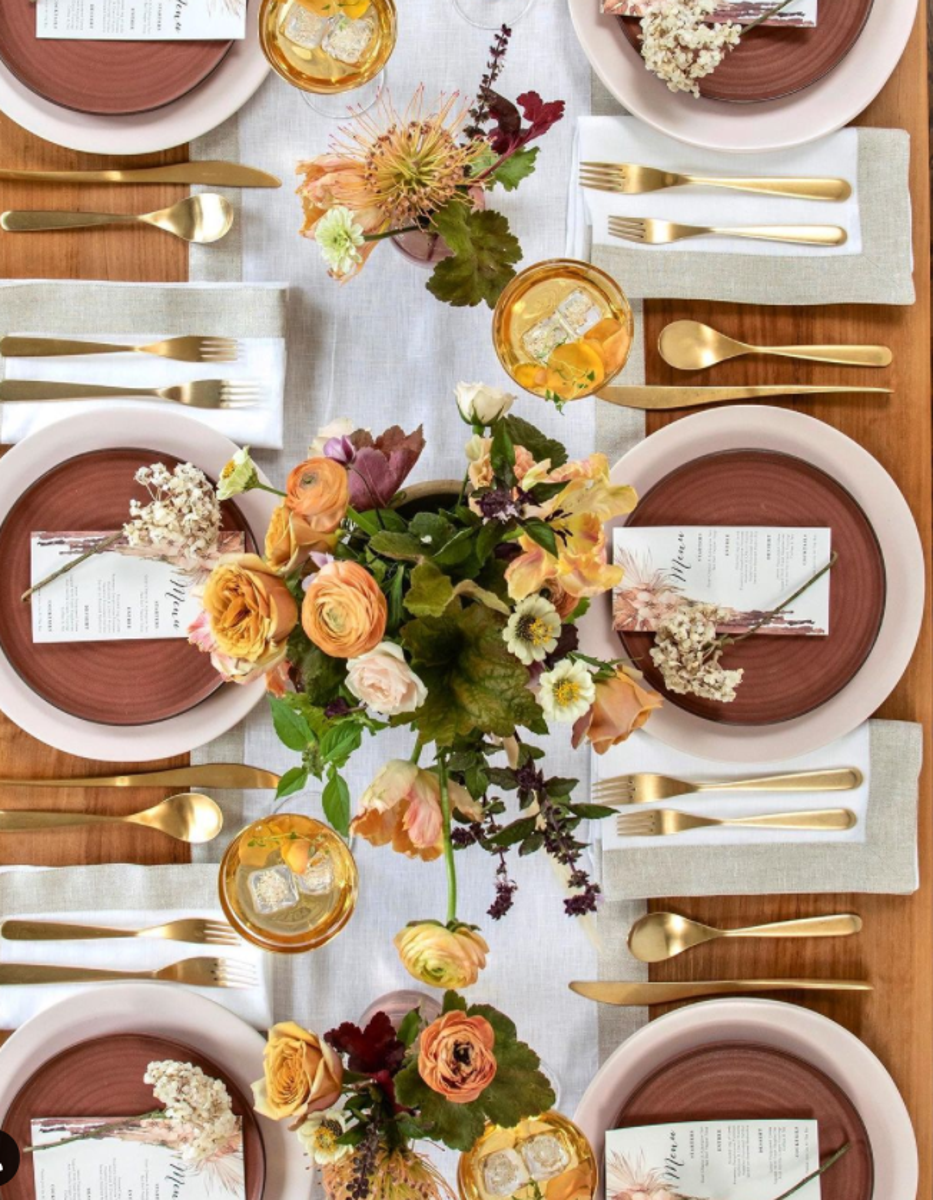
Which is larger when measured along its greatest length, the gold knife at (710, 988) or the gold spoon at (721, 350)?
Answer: Going with the gold knife.
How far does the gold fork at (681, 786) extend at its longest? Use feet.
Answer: Roughly 0.7 feet at its longest.
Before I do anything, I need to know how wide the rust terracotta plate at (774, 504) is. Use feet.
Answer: It's about 0.7 feet across.
